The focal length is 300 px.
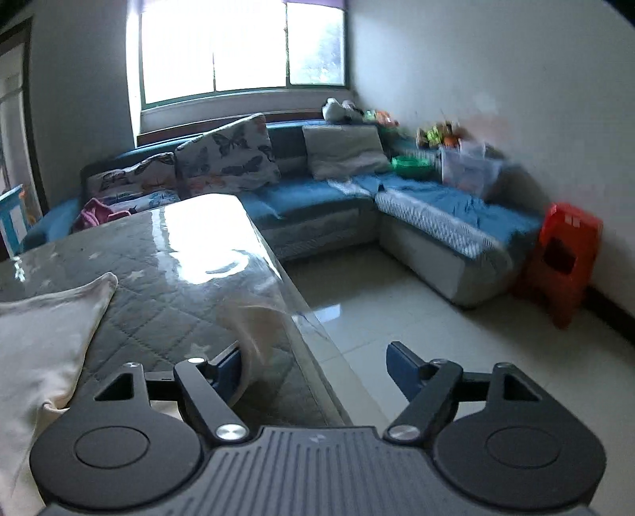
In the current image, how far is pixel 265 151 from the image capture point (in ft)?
5.861

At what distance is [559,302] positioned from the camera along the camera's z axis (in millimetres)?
1096

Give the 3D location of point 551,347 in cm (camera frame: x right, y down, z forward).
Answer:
(108.8, 34.3, 102.2)

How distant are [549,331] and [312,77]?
2951mm

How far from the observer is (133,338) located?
0.748ft

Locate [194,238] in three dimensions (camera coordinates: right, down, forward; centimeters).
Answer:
(-17.6, -5.0, 39.6)

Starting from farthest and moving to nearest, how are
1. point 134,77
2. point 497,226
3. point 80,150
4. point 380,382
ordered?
point 134,77 → point 80,150 → point 497,226 → point 380,382

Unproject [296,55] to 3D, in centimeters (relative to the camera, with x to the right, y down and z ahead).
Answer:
(-20.7, -217.2, 235.9)

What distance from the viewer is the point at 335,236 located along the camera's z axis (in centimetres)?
159.9

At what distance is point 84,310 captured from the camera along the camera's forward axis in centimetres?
24.9

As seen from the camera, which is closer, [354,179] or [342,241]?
[342,241]

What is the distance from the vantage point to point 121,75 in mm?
1303

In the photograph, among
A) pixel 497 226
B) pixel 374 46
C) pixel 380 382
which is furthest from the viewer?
pixel 374 46

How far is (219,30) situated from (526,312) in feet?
10.601

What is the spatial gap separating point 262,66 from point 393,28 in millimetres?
1277

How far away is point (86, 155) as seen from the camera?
144.0 cm

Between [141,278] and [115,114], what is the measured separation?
1926mm

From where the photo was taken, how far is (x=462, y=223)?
1.206 meters

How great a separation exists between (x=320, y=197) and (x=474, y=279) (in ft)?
2.918

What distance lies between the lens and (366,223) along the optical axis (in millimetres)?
1643

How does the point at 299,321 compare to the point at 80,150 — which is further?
the point at 80,150

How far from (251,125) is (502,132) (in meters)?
1.602

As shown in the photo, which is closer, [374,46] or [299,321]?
[299,321]
